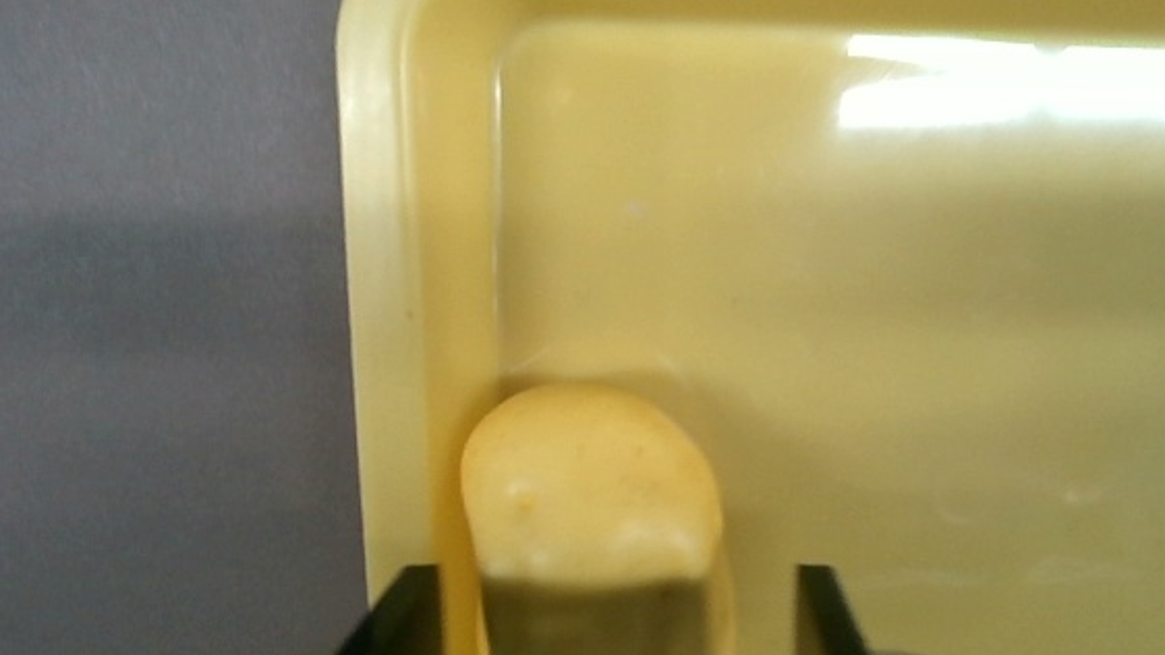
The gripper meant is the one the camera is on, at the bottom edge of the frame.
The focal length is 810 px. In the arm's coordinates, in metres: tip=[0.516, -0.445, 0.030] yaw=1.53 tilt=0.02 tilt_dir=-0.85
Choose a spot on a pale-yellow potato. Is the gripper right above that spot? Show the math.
Pale-yellow potato: at (589, 490)
Where the gripper would land: (622, 615)
Error right in the picture ≈ -0.006 m
Error up in the picture ≈ 0.027 m
Picture right, in the arm's axes = (cos(yaw), sin(yaw)) = (cos(1.53), sin(1.53)) = (0.041, 0.999)
Picture up, in the arm's axes = (-sin(yaw), cos(yaw)) = (-0.999, 0.041)
Move = error right × picture right + error up × picture up = -0.006 × (0.041, 0.999) + 0.027 × (-0.999, 0.041) = (-0.027, -0.005) m
Goal = tip + move = (0.516, -0.445) + (-0.027, -0.005) = (0.489, -0.450) m
Distance to move = √((-0.027)² + (-0.005)²) = 0.027 m
Lined up (within 0.02 m)? 0.027 ≥ 0.02, so no
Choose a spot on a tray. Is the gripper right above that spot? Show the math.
Tray: at (998, 345)
Where the gripper would land: (622, 615)
Error right in the picture ≈ 0.093 m
Error up in the picture ≈ 0.053 m
Picture right, in the arm's axes = (cos(yaw), sin(yaw)) = (cos(1.53), sin(1.53)) = (0.041, 0.999)
Picture up, in the arm's axes = (-sin(yaw), cos(yaw)) = (-0.999, 0.041)
Move = error right × picture right + error up × picture up = 0.093 × (0.041, 0.999) + 0.053 × (-0.999, 0.041) = (-0.049, 0.095) m
Goal = tip + move = (0.516, -0.445) + (-0.049, 0.095) = (0.467, -0.350) m
Distance to move = √((-0.049)² + 0.095²) = 0.107 m
Lined up (within 0.02 m)? 0.107 ≥ 0.02, so no
